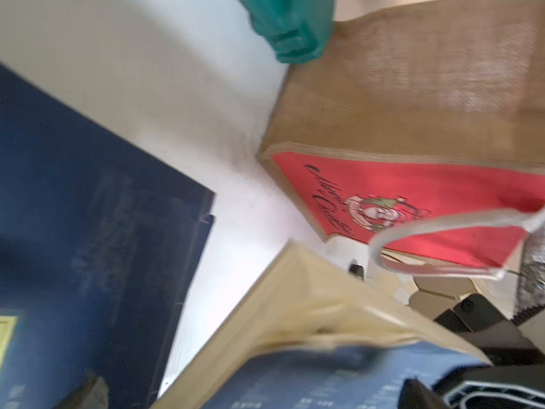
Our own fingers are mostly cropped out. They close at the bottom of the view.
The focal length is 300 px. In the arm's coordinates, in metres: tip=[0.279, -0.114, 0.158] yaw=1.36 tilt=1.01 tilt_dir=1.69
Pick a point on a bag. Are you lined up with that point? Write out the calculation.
Bag: at (417, 125)
Where the gripper would land if lowered vertically: (106, 321)
Gap right in the image ≈ 0.249 m
Gap up in the image ≈ 0.102 m
Image right, in the arm's axes = (cos(yaw), sin(yaw)) = (cos(1.36), sin(1.36)) = (0.209, 0.978)
Image up, in the arm's axes = (-sin(yaw), cos(yaw)) = (-0.978, 0.209)
Move = gap right × image right + gap up × image up = 0.249 × (0.209, 0.978) + 0.102 × (-0.978, 0.209) = (-0.048, 0.265) m
Goal = tip + move = (0.279, -0.114) + (-0.048, 0.265) = (0.231, 0.151) m
Length of the move = √((-0.048)² + 0.265²) = 0.269 m
Lined up (within 0.02 m)? 0.269 ≥ 0.02, so no
